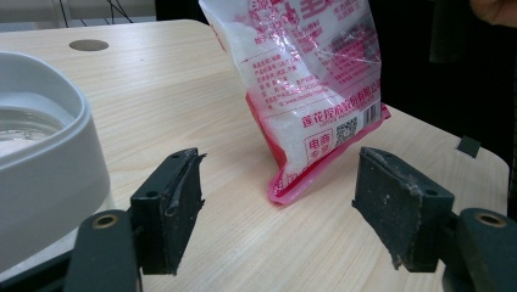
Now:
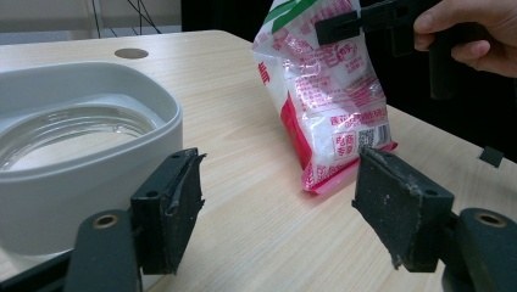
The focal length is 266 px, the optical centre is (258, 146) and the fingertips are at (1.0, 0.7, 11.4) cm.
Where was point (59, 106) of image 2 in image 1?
out of view
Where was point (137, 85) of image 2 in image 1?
[47, 82]
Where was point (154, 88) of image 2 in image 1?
[63, 84]
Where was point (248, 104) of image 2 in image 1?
[216, 98]
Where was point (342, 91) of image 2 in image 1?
[314, 79]
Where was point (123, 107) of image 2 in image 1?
[31, 109]
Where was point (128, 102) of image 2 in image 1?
[38, 103]
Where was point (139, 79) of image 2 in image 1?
[46, 73]
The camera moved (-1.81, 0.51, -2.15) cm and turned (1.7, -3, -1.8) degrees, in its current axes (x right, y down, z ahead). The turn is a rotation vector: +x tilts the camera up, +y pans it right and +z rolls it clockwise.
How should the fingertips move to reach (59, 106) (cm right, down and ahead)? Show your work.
In image 1: out of view, so can't triangulate
Depth by eye ~ 12.5 cm
Right of the camera = (x - centre x) * depth / focal length = (59 - 258) * 12.5 / 266 = -9.4 cm
Down from the camera = (y - centre y) * depth / focal length = (106 - 146) * 12.5 / 266 = -1.9 cm
From the fingertips = (right, down, depth) - fingertips = (-9.4, -1.9, 12.5) - (1.0, 0.7, 11.4) = (-10.4, -2.6, 1.1) cm
Between the fingers? no
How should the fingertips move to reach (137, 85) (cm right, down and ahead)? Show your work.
In image 1: (47, 82)
Lens distortion: small
Corrected for the turn = (47, 82) rotated by (-1.7, 3, 1.8) degrees = (72, 87)
Disparity in x = 72 - 137 = -65 px
Pixels from centre = 72 - 258 = -186 px
Depth = (focal length * move right - pixels from centre * move ahead) / disparity = (266 * (-1.81) - (-186) * (-2.15)) / (-65) = (-481.46 - 399.9) / (-65) = -881.36 / (-65) = 13.6 cm
Right of the camera = (x - centre x) * depth / focal length = (137 - 258) * 13.6 / 266 = -6.2 cm
Down from the camera = (y - centre y) * depth / focal length = (85 - 146) * 13.6 / 266 = -3.1 cm
From the fingertips = (right, down, depth) - fingertips = (-6.2, -3.1, 13.6) - (1.0, 0.7, 11.4) = (-7.2, -3.8, 2.2) cm
Between the fingers? no
